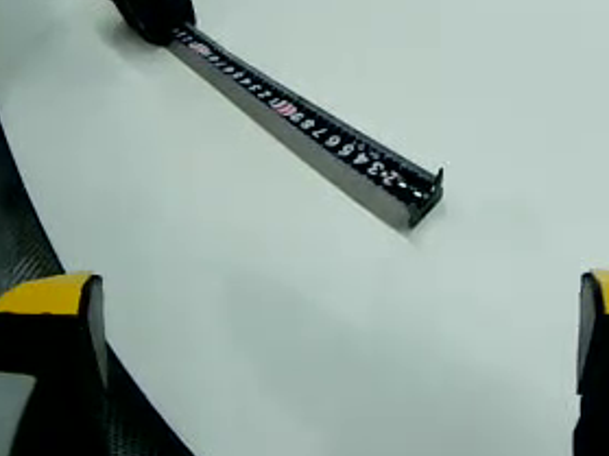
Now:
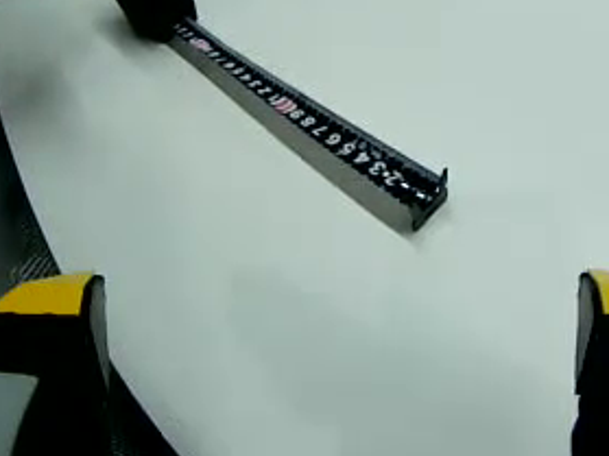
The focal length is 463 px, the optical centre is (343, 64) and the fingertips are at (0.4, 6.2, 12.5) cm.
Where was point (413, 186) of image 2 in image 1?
[410, 185]
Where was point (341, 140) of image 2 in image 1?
[340, 142]
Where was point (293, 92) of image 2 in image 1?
[292, 96]
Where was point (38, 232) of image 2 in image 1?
[39, 229]
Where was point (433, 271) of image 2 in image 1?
[429, 268]
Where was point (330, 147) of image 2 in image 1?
[330, 148]
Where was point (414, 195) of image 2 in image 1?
[411, 194]
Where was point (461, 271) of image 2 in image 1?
[458, 268]
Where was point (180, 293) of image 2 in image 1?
[180, 289]
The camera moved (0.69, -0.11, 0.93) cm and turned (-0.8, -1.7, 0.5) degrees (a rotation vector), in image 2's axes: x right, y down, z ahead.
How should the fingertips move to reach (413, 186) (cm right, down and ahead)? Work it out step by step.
Same point in image 1: (410, 185)
Lens distortion: small
Corrected for the turn = (410, 185) rotated by (0.8, 1.7, -0.5) degrees = (425, 178)
Shift in x = 425 − 413 = 12 px
Pixels from centre = 425 − 343 = 82 px
Depth = (focal length × move right − pixels from centre × move ahead) / shift = (463 × 0.69 − 82 × 0.93) / 12 = (319.47 − 76.26) / 12 = 243.21 / 12 = 20.3 cm
Right of the camera ≈ 3.1 cm
Down from the camera ≈ 5.5 cm
From the fingertips = (right, down, depth) − fingertips = (3.1, 5.5, 20.3) − (0.4, 6.2, 12.5) = (2.7, -0.7, 7.8) cm
If I closed now, would that point be between the fingertips? no
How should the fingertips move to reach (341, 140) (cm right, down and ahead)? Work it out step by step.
Same point in image 1: (340, 142)
Lens distortion: small
Corrected for the turn = (340, 142) rotated by (0.8, 1.7, -0.5) degrees = (354, 135)
Shift in x = 354 − 341 = 13 px
Pixels from centre = 354 − 343 = 11 px
Depth = (focal length × move right − pixels from centre × move ahead) / shift = (463 × 0.69 − 11 × 0.93) / 13 = (319.47 − 10.23) / 13 = 309.24 / 13 = 23.8 cm
Right of the camera = (x − centre x) × depth / focal length = (341 − 343) × 23.8 / 463 = -0.1 cm
Down from the camera = (y − centre y) × depth / focal length = (140 − 64) × 23.8 / 463 = 3.9 cm
From the fingertips = (right, down, depth) − fingertips = (-0.1, 3.9, 23.8) − (0.4, 6.2, 12.5) = (-0.5, -2.3, 11.3) cm
If I closed now, would that point be between the fingertips? no
